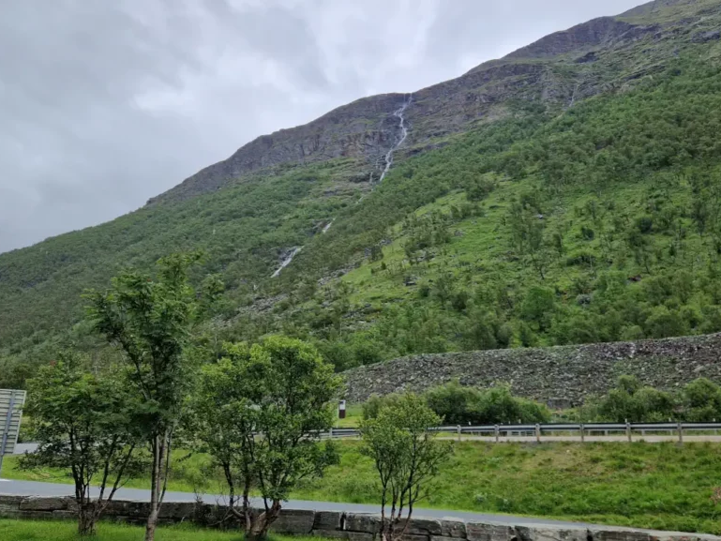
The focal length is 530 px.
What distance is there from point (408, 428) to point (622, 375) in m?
22.2

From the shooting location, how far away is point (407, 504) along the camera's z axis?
1608 cm

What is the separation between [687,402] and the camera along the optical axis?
25126 mm

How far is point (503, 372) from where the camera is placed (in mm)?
37402

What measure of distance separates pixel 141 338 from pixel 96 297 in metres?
1.15

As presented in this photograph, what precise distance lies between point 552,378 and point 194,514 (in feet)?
86.0

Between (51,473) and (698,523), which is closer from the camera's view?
(698,523)

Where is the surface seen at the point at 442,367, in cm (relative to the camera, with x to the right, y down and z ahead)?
(643, 757, 4104)

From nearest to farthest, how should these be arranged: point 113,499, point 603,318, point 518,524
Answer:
point 518,524
point 113,499
point 603,318

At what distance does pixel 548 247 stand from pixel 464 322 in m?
23.5

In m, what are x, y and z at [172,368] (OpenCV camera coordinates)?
(-3.84, 2.00, 11.13)

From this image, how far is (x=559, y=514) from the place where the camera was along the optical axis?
1753cm

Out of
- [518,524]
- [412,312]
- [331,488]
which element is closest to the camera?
[518,524]

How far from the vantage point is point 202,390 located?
506 inches

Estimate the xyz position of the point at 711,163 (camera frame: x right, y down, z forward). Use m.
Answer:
(52.05, -15.84, 75.24)

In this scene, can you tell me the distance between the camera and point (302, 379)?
13712mm

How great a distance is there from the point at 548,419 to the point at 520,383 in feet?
22.9

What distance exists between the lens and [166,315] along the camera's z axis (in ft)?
34.7

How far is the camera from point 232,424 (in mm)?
12908

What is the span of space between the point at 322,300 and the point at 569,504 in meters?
63.4

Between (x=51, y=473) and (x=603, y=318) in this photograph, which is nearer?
(x=51, y=473)

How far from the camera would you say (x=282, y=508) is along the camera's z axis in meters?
16.2

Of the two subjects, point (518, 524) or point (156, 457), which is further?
point (518, 524)
